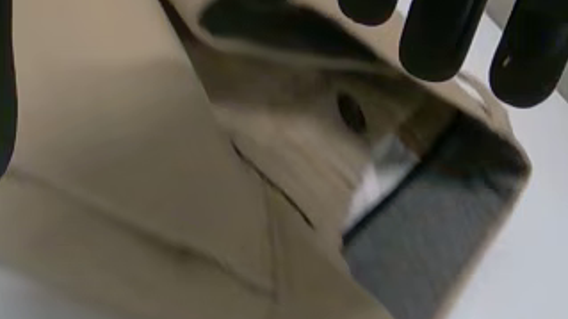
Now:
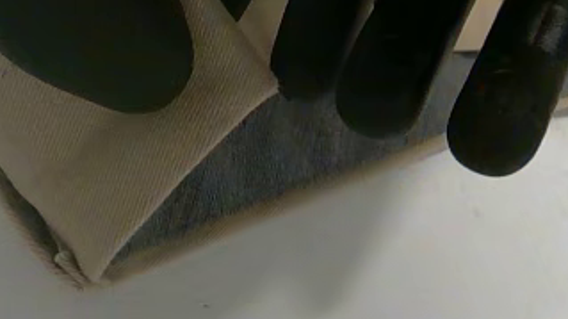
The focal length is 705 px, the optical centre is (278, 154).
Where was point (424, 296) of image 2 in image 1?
out of view
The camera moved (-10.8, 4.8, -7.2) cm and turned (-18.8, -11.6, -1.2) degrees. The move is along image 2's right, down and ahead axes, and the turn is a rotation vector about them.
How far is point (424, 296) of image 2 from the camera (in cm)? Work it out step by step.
Same point in image 1: out of view, so can't triangulate
Depth by eye ≈ 17.9 cm
